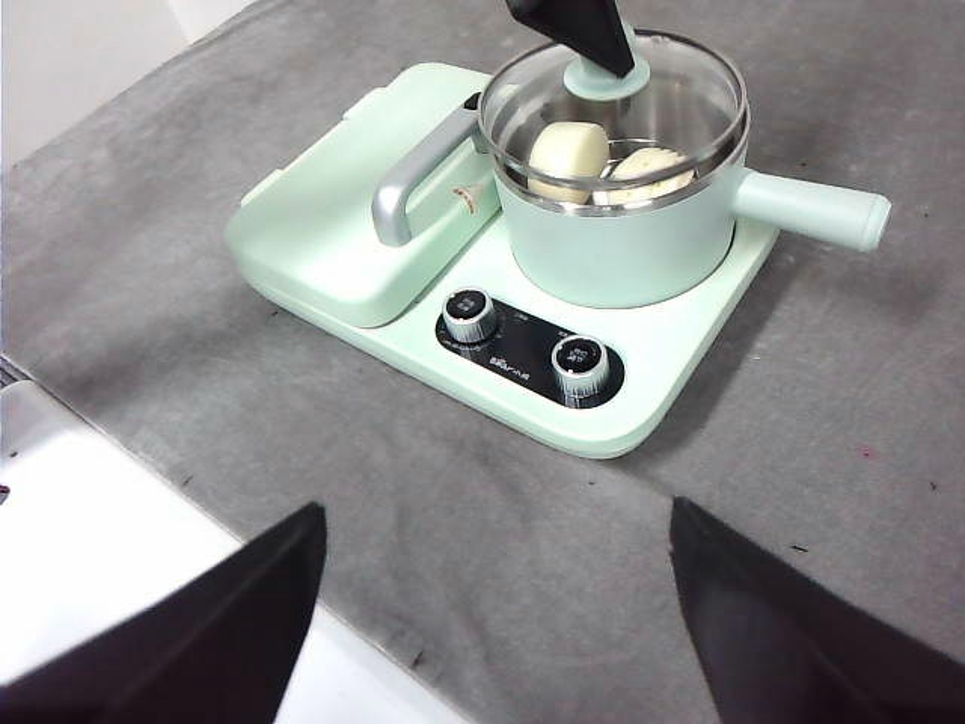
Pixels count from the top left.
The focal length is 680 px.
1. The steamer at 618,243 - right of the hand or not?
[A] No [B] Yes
B
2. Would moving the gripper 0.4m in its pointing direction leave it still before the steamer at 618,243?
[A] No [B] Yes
A
